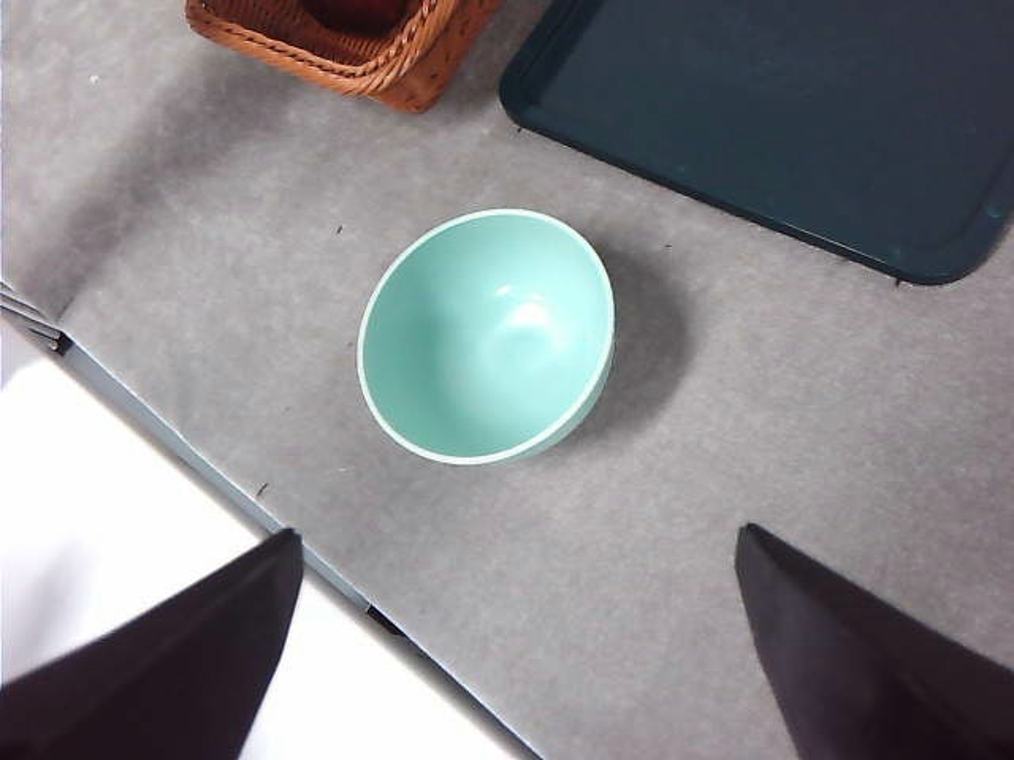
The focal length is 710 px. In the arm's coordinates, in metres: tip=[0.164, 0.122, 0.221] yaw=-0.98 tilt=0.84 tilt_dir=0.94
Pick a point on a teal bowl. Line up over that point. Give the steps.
Teal bowl: pixel (487, 334)
Spot straight below the gripper: (692, 630)
Gap right in the image ≈ -0.089 m
Gap up in the image ≈ 0.144 m
Image right, in the arm's axes = (cos(yaw), sin(yaw)) = (cos(-0.98), sin(-0.98)) = (0.557, -0.830)
Image up, in the arm's axes = (-sin(yaw), cos(yaw)) = (0.830, 0.557)
Move = gap right · image right + gap up · image up = -0.089 · (0.557, -0.830) + 0.144 · (0.830, 0.557) = (0.070, 0.154) m
New position = tip + move = (0.164, 0.122) + (0.070, 0.154) = (0.234, 0.276) m
Distance to move = √(0.070² + 0.154²) = 0.169 m
Lined up before moving (within 0.02 m)? 0.169 ≥ 0.02, so no
